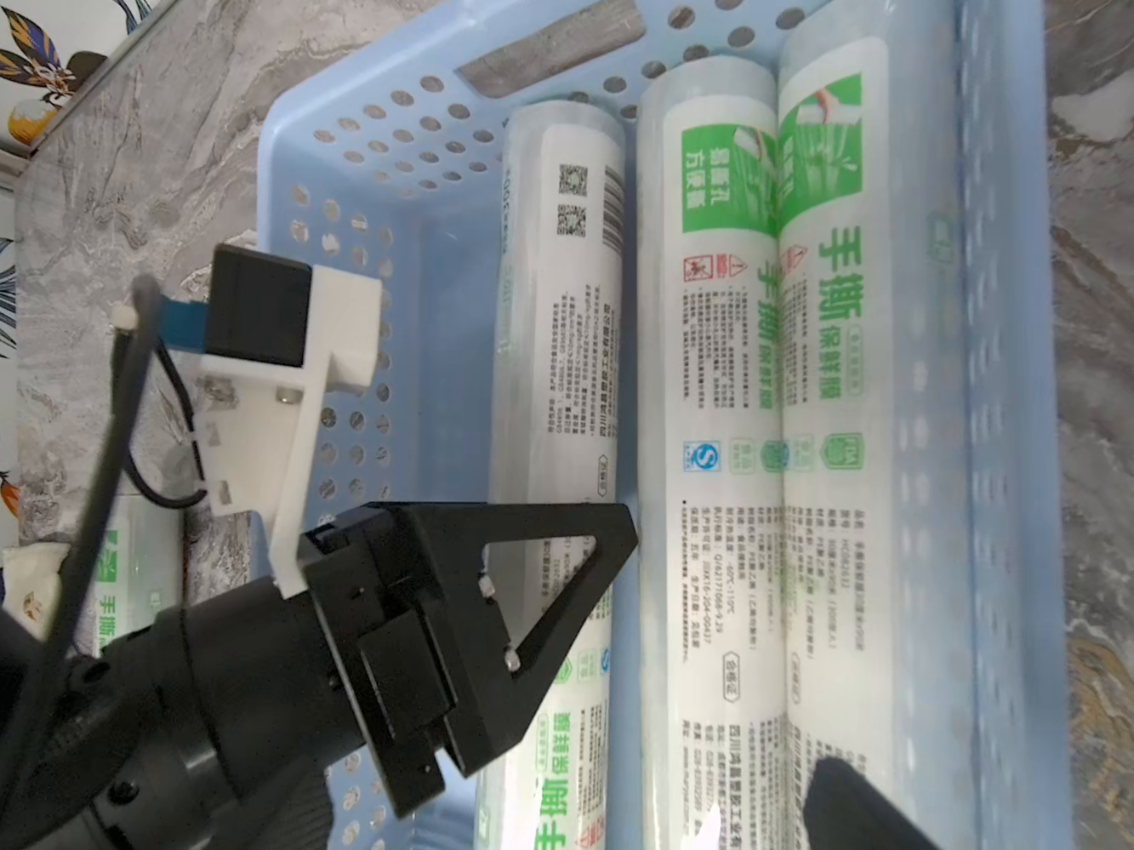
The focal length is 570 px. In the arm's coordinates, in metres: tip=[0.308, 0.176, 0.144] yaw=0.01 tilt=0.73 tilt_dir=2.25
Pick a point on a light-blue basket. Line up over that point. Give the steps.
Light-blue basket: at (380, 147)
Going straight down, the gripper lands at: (719, 676)
Offset right in the image ≈ -0.144 m
Offset up in the image ≈ 0.195 m
Image right, in the arm's axes = (cos(yaw), sin(yaw)) = (cos(0.01), sin(0.01)) = (1.000, 0.010)
Image up, in the arm's axes = (-sin(yaw), cos(yaw)) = (-0.010, 1.000)
Move = offset right * image right + offset up * image up = -0.144 * (1.000, 0.010) + 0.195 * (-0.010, 1.000) = (-0.146, 0.194) m
Target = tip + move = (0.308, 0.176) + (-0.146, 0.194) = (0.162, 0.370) m
Distance to move = sqrt((-0.146)^2 + 0.194^2) = 0.243 m
Lined up before the move (within 0.02 m)? 0.243 >= 0.02, so no
